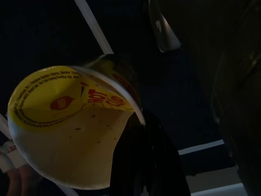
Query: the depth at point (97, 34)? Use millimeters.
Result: 509
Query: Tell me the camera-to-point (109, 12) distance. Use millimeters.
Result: 479
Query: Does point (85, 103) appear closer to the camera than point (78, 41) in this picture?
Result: Yes
